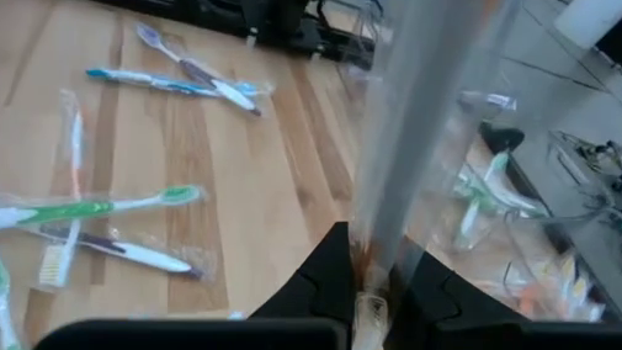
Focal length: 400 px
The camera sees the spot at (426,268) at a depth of 3.1 inches.
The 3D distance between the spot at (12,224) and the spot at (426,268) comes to 12.3 inches.
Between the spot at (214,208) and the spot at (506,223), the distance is 15.8 inches.
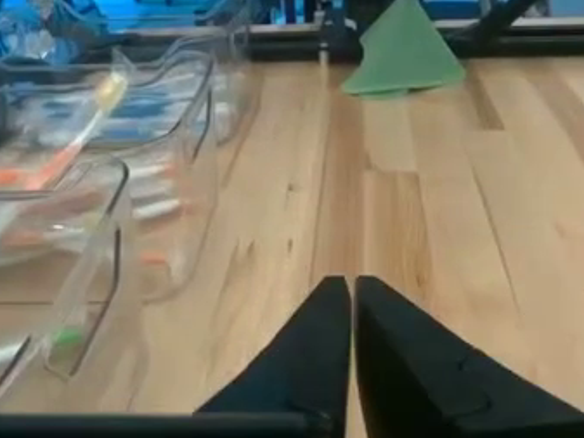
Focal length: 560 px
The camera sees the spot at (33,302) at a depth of 13.8 inches.
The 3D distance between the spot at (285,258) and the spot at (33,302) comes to 6.2 inches.
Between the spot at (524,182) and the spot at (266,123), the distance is 10.0 inches.
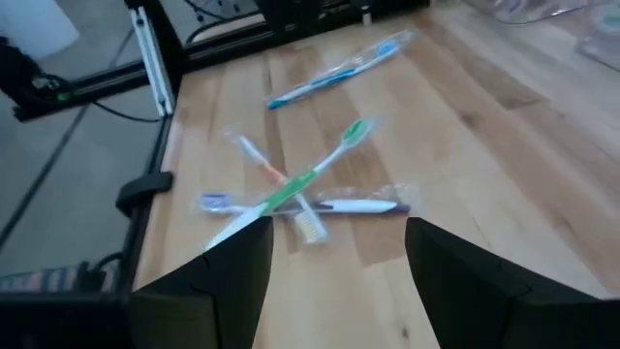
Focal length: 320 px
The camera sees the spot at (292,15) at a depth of 19.3 inches.
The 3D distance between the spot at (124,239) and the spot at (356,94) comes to 11.4 inches.
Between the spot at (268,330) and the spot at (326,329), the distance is 1.6 inches.
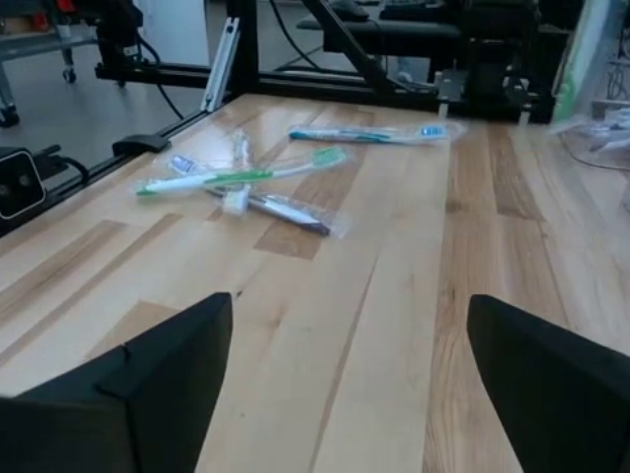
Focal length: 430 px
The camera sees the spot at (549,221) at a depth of 14.2 inches.
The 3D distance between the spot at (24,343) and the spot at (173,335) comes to 8.1 inches.
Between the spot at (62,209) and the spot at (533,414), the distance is 15.0 inches.
